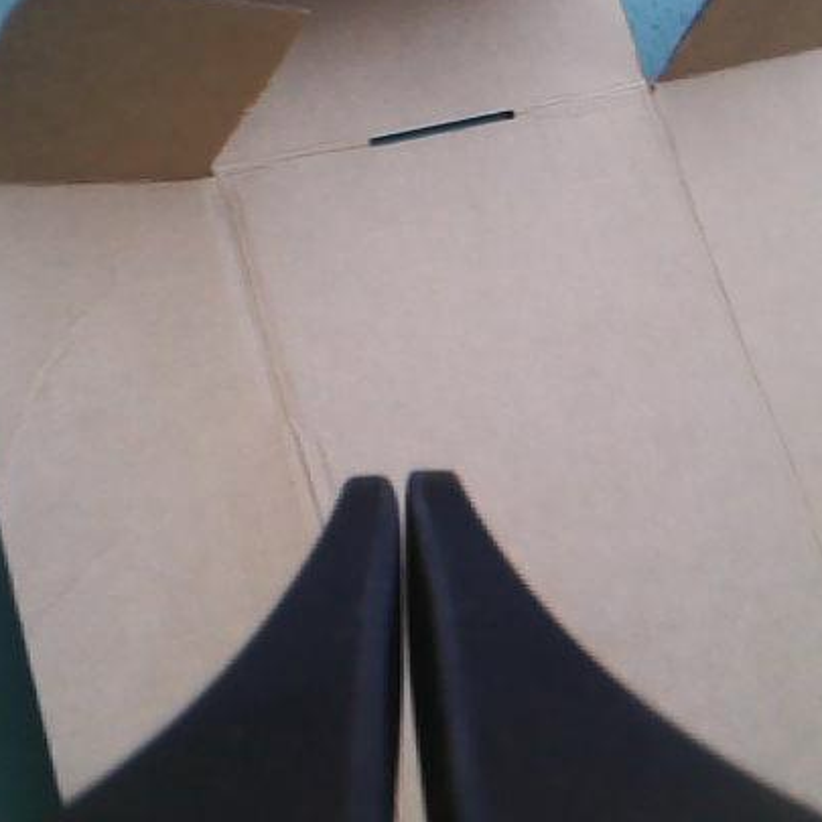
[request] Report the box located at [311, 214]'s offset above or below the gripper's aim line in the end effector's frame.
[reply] Down by 3.5 centimeters.
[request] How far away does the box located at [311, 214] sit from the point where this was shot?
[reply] About 37.1 centimeters.
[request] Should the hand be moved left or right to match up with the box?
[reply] Left.
